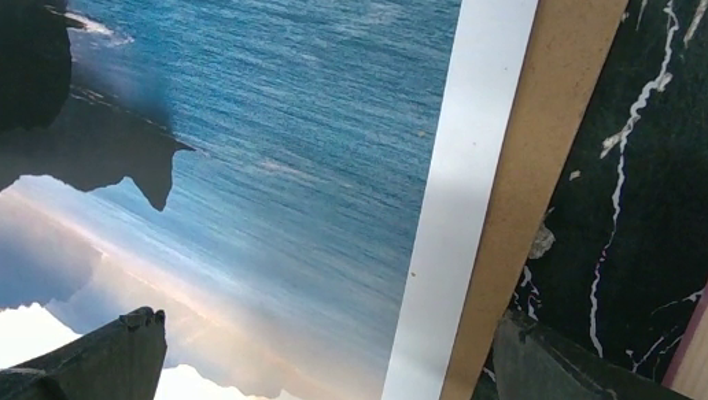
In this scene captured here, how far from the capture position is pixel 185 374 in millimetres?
221

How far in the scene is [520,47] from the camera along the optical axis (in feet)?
0.42

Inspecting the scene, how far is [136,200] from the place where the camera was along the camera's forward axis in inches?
8.35

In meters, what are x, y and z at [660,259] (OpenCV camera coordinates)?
(0.066, 0.013, 0.126)

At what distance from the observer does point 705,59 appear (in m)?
0.11

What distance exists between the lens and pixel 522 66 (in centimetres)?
13.1

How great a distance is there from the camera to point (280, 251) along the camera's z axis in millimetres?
181

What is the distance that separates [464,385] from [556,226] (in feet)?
0.17

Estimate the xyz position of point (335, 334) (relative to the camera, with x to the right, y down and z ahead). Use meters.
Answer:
(-0.006, 0.041, 0.177)

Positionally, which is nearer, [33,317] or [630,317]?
[630,317]

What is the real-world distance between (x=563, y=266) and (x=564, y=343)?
2.8 centimetres

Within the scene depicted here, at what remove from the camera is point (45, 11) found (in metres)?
0.21

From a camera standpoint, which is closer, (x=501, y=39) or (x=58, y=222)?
(x=501, y=39)

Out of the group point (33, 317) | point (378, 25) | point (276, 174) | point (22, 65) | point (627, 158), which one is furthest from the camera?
point (33, 317)

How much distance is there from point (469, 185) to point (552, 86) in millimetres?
29

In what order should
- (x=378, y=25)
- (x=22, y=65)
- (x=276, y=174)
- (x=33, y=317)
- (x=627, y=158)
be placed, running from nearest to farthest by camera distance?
1. (x=627, y=158)
2. (x=378, y=25)
3. (x=276, y=174)
4. (x=22, y=65)
5. (x=33, y=317)

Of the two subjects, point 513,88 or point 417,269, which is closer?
point 513,88

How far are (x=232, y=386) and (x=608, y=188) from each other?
0.475 feet

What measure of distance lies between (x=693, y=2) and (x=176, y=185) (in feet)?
0.50

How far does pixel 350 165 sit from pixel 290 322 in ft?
0.19

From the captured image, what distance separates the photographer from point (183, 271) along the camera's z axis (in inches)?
8.17

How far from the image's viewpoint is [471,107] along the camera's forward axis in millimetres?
138

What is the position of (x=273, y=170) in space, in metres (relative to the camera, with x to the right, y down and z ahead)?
(-0.023, -0.008, 0.174)
